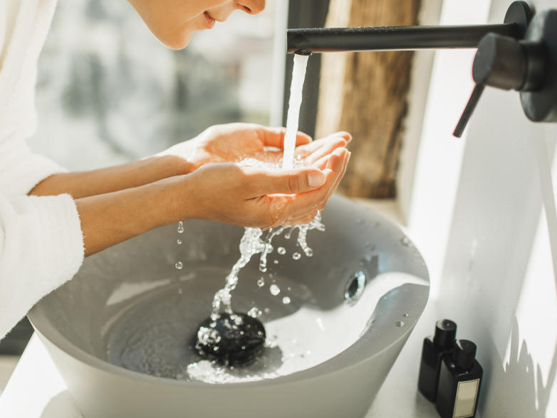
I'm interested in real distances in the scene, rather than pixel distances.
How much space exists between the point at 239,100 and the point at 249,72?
0.49 ft

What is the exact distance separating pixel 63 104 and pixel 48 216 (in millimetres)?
1957

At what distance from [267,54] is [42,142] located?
1.13m

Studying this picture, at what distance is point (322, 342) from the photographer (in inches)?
31.5

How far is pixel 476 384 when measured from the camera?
2.24ft

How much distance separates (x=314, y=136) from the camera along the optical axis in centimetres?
137

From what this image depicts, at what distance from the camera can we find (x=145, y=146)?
102 inches

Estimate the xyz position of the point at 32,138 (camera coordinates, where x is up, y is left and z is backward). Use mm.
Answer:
(321, 1128, -2394)

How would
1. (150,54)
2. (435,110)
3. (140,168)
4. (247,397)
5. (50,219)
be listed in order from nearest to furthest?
(247,397) < (50,219) < (140,168) < (435,110) < (150,54)

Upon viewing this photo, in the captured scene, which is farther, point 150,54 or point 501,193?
point 150,54

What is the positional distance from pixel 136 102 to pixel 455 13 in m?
1.77

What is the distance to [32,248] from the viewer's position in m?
0.62

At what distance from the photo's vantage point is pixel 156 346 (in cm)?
80

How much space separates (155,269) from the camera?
3.05ft

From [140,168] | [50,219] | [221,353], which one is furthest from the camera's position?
[140,168]

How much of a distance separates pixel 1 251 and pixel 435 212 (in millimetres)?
783

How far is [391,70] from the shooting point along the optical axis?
128cm

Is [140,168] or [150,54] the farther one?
[150,54]

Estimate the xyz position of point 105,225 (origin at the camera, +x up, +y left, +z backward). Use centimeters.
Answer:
(-2, 23, -69)

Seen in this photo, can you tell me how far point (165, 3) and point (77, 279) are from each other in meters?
0.42

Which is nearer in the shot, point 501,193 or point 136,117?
point 501,193

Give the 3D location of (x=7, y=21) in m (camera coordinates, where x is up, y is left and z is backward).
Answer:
(0.26, 0.37, -0.72)

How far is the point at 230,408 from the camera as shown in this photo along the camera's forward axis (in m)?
0.53
